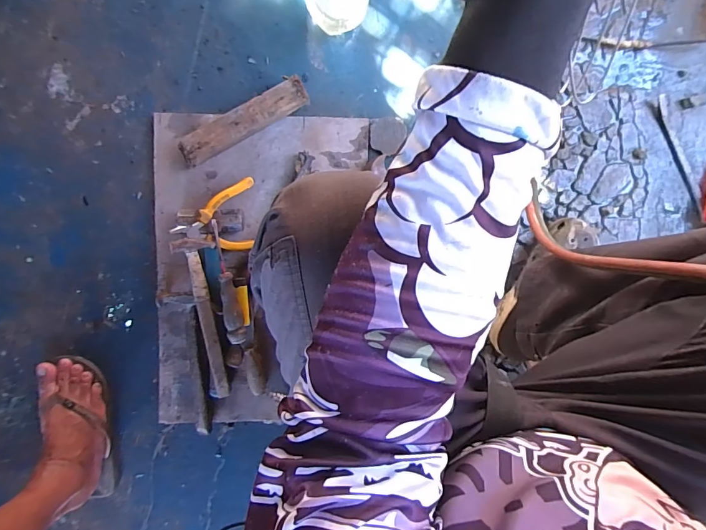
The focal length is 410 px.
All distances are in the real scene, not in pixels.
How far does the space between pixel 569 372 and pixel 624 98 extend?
1.784 ft

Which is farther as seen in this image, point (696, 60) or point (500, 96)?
point (696, 60)

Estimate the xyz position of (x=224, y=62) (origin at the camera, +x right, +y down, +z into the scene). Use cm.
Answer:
(-22.1, -34.5, 67.7)

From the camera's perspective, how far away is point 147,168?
68.0 centimetres

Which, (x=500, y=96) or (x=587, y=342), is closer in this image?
(x=500, y=96)

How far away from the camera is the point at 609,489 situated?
0.342m

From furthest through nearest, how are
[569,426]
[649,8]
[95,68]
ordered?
[649,8]
[95,68]
[569,426]

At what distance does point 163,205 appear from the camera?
662mm

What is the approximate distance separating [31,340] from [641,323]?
892mm

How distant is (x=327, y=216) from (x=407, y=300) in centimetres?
9.4

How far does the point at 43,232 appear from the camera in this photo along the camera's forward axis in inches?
26.74

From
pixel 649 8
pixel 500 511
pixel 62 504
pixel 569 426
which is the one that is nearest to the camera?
pixel 500 511

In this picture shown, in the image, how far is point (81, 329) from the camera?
678 millimetres

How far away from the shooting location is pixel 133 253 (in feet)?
2.294

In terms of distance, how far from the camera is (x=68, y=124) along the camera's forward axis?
26.11 inches

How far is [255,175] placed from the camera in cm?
67.7

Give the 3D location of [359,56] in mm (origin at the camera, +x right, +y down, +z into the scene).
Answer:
(8, -366, 721)

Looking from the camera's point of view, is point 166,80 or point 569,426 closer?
point 569,426

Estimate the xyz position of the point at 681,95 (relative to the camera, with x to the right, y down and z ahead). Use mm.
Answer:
(574, -299, 776)

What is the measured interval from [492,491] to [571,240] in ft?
1.694

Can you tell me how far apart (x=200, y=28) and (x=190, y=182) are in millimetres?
258

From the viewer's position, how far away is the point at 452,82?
0.572ft

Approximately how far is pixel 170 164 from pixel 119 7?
0.276 m
